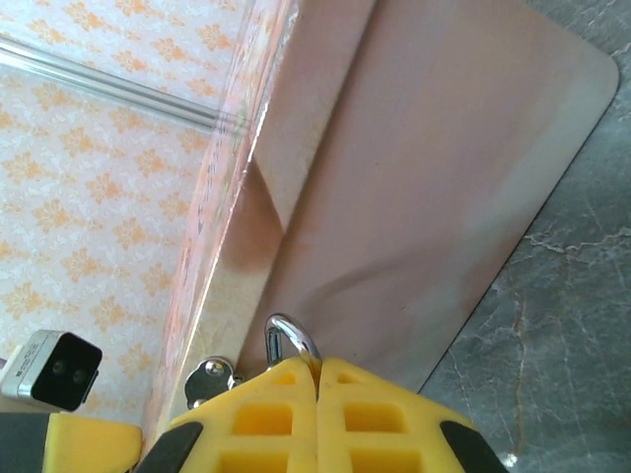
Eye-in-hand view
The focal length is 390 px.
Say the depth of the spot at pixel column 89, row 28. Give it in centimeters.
60.0
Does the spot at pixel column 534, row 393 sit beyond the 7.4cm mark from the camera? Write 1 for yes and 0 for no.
1
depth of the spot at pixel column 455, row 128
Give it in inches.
3.6
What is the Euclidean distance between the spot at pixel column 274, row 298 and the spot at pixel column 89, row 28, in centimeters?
69.9
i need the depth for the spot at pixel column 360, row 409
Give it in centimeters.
7.2
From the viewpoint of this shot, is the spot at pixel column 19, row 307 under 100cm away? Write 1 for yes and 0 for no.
1
